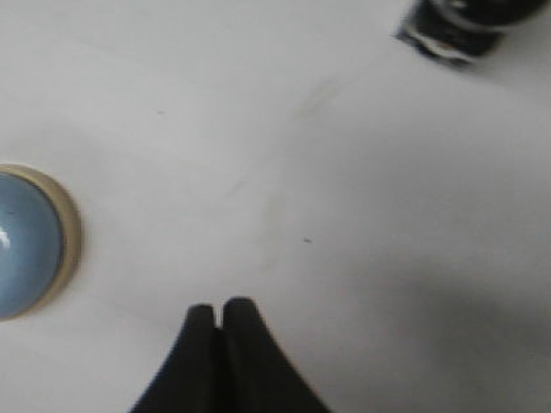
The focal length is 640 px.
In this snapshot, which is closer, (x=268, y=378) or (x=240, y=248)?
(x=268, y=378)

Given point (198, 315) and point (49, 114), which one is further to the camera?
point (49, 114)

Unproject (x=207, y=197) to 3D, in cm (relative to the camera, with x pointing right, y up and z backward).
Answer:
(-2.7, 0.4, -26.0)

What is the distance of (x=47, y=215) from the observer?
9.41 inches

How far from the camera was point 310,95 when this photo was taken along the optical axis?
256 millimetres

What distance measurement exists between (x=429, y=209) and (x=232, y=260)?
0.080m

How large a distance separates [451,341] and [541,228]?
55 mm

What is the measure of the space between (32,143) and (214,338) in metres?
0.191

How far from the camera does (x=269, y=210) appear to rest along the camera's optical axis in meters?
0.260

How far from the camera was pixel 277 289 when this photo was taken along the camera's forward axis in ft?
0.859

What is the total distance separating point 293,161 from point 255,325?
15.9 centimetres

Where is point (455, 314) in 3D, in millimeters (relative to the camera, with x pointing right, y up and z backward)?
(69, -41, -262)

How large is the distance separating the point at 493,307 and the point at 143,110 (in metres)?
0.158

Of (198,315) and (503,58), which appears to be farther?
(503,58)

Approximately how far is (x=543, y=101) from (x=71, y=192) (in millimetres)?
189

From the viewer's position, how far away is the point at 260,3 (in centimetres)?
25.4

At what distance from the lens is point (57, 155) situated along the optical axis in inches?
10.22

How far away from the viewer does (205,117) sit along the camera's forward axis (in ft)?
0.844

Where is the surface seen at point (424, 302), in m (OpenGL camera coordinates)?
(0.058, -0.037, -0.262)

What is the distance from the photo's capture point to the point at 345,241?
0.260 m

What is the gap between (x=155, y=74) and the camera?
0.841ft
